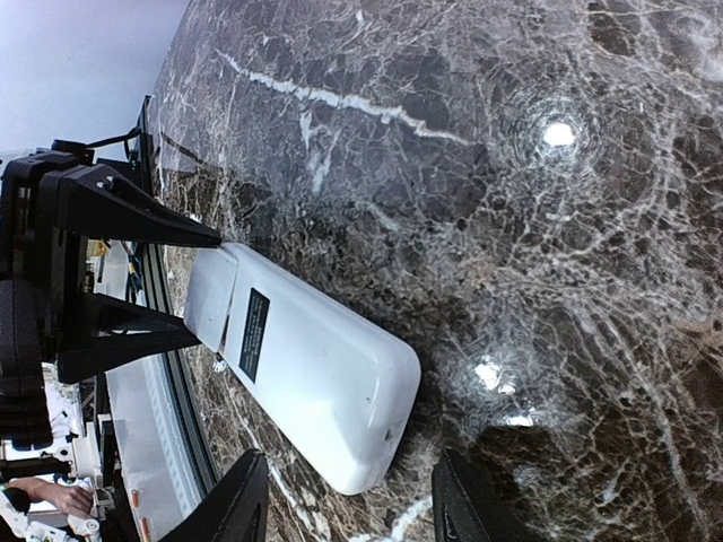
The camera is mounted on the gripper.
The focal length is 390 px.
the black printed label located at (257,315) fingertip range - 8 cm
